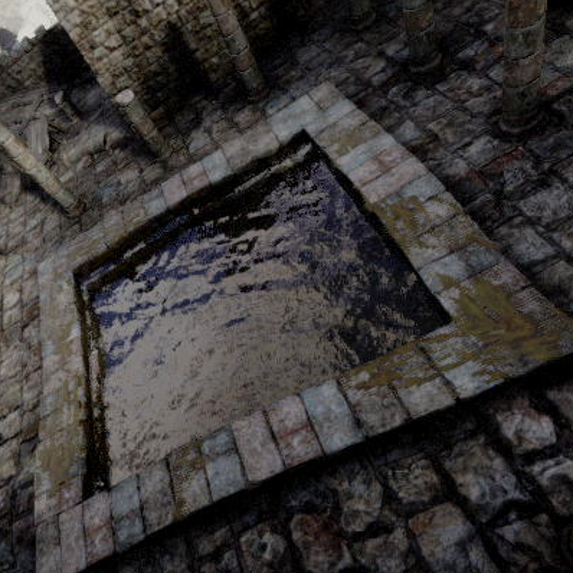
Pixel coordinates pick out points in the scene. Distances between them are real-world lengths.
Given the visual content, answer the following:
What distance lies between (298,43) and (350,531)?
14802 mm

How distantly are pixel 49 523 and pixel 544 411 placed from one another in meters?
8.73

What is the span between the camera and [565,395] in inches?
268

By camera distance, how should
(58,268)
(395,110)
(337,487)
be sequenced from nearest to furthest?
(337,487) → (395,110) → (58,268)

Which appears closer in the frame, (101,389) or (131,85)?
(101,389)

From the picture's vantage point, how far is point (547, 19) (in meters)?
12.0

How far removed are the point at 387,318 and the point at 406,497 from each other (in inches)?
132

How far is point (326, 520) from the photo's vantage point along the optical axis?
662 centimetres

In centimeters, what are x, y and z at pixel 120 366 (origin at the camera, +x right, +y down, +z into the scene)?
(-407, 195, 1066)

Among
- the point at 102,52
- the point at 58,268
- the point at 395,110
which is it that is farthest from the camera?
the point at 102,52

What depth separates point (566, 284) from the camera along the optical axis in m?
7.89

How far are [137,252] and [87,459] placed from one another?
6.27m

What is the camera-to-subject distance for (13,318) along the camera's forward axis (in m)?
13.1

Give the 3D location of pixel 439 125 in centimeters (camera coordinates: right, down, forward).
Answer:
(321, -335, 1110)

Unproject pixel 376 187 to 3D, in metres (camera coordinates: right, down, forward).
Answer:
(1.76, -1.94, 10.16)

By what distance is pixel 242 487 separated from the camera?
22.9ft

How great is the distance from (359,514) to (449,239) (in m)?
4.95

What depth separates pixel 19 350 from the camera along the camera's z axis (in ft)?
39.9

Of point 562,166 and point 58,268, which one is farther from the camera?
point 58,268

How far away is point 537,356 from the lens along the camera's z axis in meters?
6.90

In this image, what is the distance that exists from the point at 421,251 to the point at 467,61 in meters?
5.84

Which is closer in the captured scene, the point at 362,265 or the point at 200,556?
the point at 200,556

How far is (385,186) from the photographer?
33.1 feet
